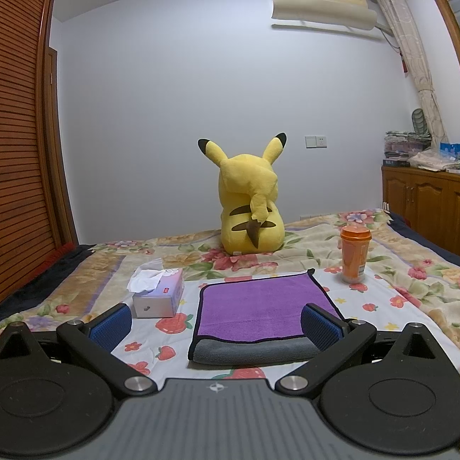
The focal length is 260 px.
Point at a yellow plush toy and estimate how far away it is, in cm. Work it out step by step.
Pixel: (251, 222)
Opposite edges: (243, 154), (250, 253)
Size in pixels = √((250 - 243)² + (253 - 154)²) = 99 px
Physical size ≈ 35.5 cm
Distance from the camera = focal length × physical size / size in pixels = 260 × 35.5 / 99 = 93.2 cm
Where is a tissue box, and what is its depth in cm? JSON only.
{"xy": [161, 302], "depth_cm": 54.6}
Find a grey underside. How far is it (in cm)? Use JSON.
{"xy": [208, 352], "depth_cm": 39.1}
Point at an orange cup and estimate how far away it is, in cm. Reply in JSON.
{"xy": [356, 238], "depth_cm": 56.3}
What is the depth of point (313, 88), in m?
1.641
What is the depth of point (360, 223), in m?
1.099
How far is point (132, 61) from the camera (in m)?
1.560
